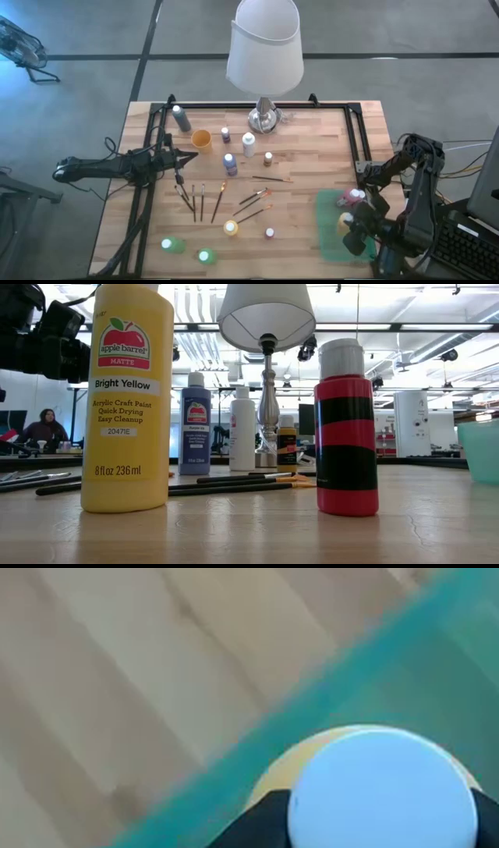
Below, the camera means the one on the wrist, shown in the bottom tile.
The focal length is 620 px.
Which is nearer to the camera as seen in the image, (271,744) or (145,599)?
(271,744)

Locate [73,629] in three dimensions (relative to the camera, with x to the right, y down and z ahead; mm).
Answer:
(-87, -39, 324)

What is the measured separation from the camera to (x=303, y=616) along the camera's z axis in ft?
1.017

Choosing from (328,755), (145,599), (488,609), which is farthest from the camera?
(145,599)

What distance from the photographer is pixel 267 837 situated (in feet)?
0.278

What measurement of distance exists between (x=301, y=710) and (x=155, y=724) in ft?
0.234

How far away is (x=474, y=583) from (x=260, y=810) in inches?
9.74

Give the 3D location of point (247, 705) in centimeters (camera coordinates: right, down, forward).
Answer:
(-0.1, -0.1, 30.5)

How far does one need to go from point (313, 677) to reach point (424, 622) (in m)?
0.062

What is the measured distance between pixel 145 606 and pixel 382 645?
0.394 feet

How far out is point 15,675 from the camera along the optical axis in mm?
323

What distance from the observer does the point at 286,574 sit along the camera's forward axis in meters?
0.315

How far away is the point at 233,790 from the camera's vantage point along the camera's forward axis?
0.977ft

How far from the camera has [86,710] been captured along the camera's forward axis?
1.034 ft

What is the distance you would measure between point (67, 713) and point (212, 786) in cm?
8.0

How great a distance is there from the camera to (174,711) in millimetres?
309

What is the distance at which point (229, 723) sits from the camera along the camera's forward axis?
0.998 ft

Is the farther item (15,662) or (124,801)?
(15,662)

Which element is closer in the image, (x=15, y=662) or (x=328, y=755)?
(x=328, y=755)

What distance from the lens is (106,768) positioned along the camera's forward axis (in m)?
0.308

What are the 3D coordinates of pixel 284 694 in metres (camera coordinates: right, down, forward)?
(0.018, -0.007, 0.303)

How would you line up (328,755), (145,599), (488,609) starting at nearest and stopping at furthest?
(328,755)
(488,609)
(145,599)

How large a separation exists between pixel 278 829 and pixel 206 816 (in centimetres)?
21.4
